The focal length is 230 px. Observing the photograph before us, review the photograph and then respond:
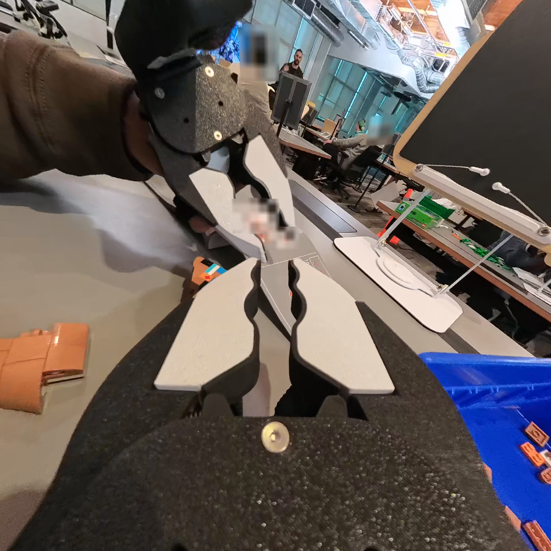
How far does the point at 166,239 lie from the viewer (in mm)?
262

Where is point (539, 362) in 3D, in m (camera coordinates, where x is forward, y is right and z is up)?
(0.149, 0.170, -0.056)

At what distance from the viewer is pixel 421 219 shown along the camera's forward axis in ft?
4.731

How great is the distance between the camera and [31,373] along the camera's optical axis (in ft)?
0.391

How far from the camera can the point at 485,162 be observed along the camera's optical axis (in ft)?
1.152

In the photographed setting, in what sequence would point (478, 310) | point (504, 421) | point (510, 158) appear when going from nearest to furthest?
point (504, 421) < point (510, 158) < point (478, 310)

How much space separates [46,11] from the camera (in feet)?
3.511

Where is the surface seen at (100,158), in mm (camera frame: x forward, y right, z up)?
(209, -159, 106)

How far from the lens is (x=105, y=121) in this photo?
0.189m

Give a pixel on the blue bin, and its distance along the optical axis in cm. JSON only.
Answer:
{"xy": [492, 393], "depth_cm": 16.0}

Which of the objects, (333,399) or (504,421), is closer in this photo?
(333,399)

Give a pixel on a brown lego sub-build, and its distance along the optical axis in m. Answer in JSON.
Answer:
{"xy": [39, 363], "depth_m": 0.123}

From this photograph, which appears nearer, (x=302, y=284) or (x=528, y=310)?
(x=302, y=284)

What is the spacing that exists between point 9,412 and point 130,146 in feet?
0.654

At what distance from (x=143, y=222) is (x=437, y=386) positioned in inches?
11.84

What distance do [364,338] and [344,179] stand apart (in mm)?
4354

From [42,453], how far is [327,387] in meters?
0.145

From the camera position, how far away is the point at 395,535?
38mm

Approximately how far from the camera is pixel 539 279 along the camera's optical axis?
1422mm
